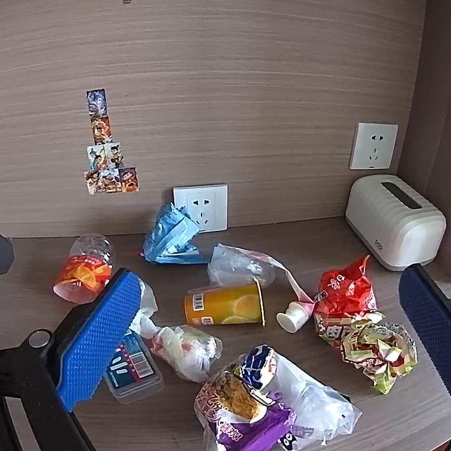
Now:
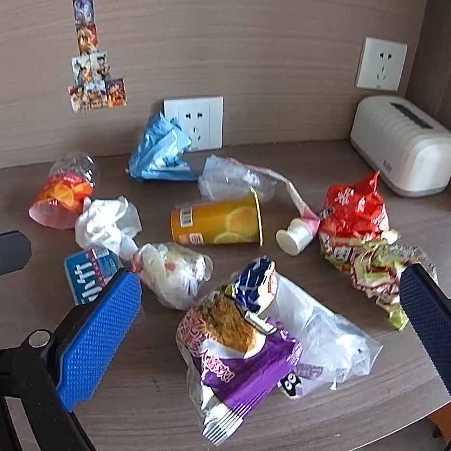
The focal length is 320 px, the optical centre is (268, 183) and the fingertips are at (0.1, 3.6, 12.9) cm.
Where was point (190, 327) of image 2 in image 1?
[206, 399]
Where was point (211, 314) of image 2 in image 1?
[224, 390]
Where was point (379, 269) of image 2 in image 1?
[365, 346]
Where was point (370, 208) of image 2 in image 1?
[359, 291]
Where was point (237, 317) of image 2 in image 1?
[244, 393]
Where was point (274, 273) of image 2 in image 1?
[274, 356]
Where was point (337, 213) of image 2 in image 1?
[329, 296]
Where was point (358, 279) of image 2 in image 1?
[346, 355]
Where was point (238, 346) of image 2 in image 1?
[245, 414]
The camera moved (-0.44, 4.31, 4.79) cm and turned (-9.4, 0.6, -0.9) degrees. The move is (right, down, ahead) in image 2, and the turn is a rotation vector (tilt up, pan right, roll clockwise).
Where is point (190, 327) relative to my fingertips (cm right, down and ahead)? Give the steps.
Same point in image 1: (206, 399)
Lens distortion: too large to triangulate
Estimated depth ≈ 18.5 cm
Right of the camera ≈ -5.0 cm
Down from the camera ≈ 9.2 cm
Offset = (right, down, depth) - fingertips = (-5.0, 9.2, 18.5) - (0.1, 3.6, 12.9) = (-5.1, 5.6, 5.6) cm
Would the fingertips close on that exact spot? no
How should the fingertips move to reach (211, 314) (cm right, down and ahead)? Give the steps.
Same point in image 1: (224, 390)
Lens distortion: too large to triangulate
Estimated depth ≈ 18.4 cm
Right of the camera ≈ -3.5 cm
Down from the camera ≈ 8.1 cm
Offset = (right, down, depth) - fingertips = (-3.5, 8.1, 18.4) - (0.1, 3.6, 12.9) = (-3.6, 4.5, 5.5) cm
Would the fingertips close on that exact spot? no
